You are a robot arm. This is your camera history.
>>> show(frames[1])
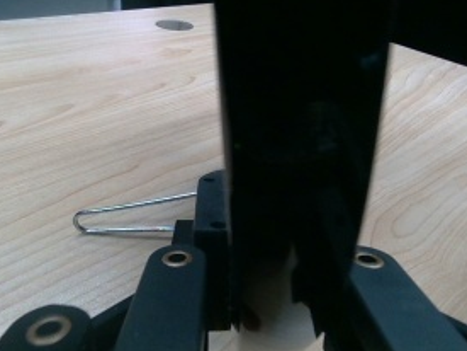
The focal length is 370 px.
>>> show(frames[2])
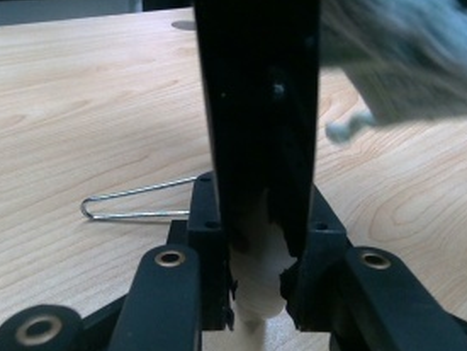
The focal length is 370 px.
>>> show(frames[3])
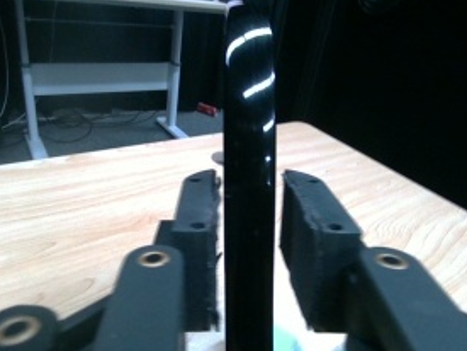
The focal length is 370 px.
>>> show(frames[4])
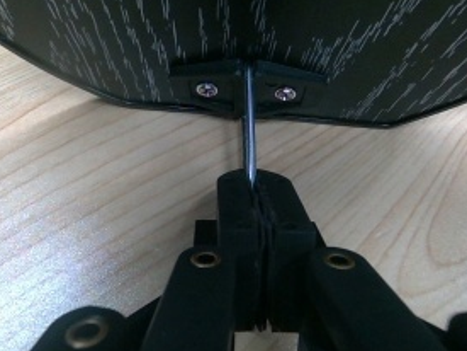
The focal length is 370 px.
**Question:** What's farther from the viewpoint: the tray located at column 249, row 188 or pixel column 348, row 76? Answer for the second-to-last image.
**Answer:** pixel column 348, row 76

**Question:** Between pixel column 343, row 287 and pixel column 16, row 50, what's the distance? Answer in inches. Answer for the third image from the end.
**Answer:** 15.8 inches

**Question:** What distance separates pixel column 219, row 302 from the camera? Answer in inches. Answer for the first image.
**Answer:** 3.2 inches

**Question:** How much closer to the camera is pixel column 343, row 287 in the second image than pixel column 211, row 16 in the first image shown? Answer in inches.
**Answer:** 18.3 inches

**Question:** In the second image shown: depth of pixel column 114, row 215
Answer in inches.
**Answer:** 7.4 inches

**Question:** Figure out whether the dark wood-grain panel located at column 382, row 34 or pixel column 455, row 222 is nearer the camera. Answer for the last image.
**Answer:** the dark wood-grain panel located at column 382, row 34

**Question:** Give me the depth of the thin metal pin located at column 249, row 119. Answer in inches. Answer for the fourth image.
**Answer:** 3.7 inches

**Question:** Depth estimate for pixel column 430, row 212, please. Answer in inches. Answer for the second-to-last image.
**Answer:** 20.9 inches

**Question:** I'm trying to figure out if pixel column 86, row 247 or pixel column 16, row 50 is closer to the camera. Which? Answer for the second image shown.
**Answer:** pixel column 86, row 247

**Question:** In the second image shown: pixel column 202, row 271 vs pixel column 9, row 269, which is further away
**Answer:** pixel column 9, row 269

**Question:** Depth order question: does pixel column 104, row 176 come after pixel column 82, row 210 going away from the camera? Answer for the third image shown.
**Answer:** yes

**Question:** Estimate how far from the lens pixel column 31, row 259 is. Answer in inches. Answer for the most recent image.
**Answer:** 4.0 inches

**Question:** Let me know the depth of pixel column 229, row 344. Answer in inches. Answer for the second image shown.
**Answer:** 5.4 inches

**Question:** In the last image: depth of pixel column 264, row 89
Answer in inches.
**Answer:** 3.6 inches

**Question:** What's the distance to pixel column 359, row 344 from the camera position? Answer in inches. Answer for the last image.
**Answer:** 2.1 inches

